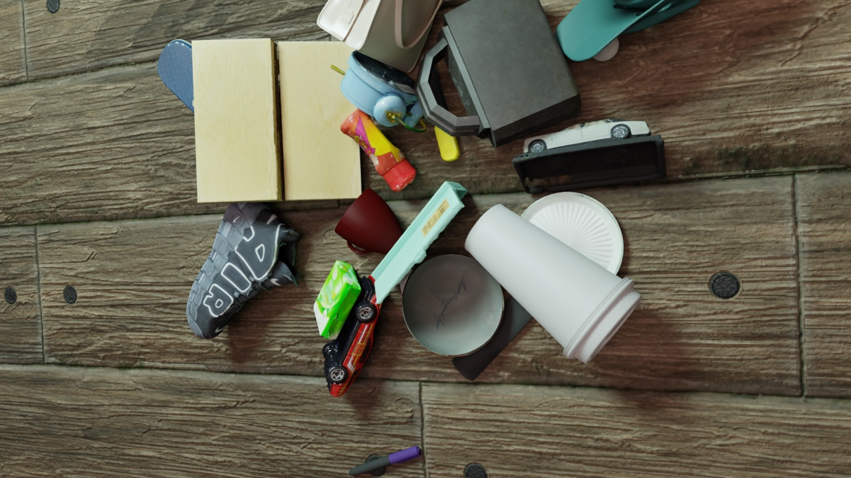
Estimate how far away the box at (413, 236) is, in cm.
88.2
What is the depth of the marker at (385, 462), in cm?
97.7
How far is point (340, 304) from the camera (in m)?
0.934
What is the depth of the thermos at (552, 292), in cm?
81.5
